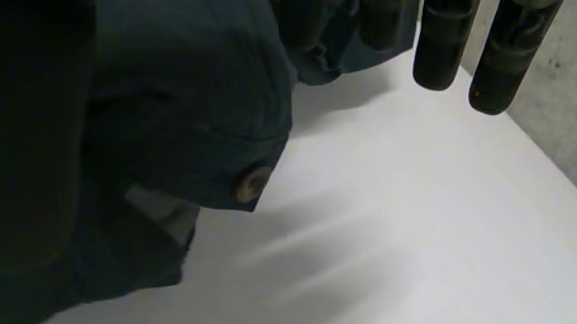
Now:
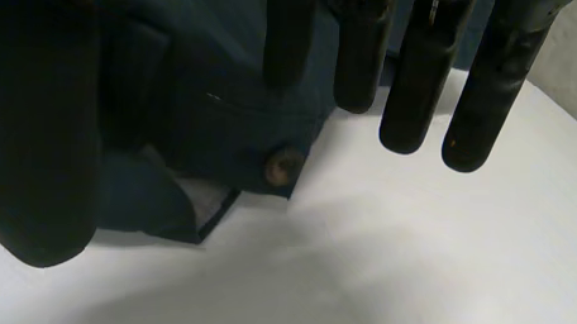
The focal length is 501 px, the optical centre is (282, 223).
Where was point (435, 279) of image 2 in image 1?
[354, 271]
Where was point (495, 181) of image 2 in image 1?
[418, 170]
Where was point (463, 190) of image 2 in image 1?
[387, 180]
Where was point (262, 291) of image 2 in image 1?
[179, 288]
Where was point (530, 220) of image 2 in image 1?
[449, 210]
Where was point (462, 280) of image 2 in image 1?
[379, 271]
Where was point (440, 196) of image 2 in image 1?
[364, 186]
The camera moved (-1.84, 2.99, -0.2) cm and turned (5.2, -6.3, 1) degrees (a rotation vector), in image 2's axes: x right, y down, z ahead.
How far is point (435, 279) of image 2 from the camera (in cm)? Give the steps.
Match in image 1: (354, 271)
Lens distortion: small
Corrected for the turn = (354, 271) rotated by (-5.2, 6.3, -1) degrees = (414, 317)
Disparity in y = 317 − 279 = 38 px
Pixels from centre = 317 − 223 = 94 px
Depth = (focal length × move down − pixels from centre × move ahead) / disparity = (501 × 2.99 − 94 × (-0.2)) / 38 = (1497.99 − (-18.8)) / 38 = 1516.79 / 38 = 39.9 cm
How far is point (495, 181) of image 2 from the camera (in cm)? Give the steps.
Match in image 1: (418, 170)
Lens distortion: small
Corrected for the turn = (418, 170) rotated by (-5.2, 6.3, -1) degrees = (478, 212)
Disparity in y = 212 − 181 = 31 px
Pixels from centre = 212 − 223 = -11 px
Depth = (focal length × move down − pixels from centre × move ahead) / disparity = (501 × 2.99 − (-11) × (-0.2)) / 31 = (1497.99 − 2.2) / 31 = 1495.79 / 31 = 48.3 cm
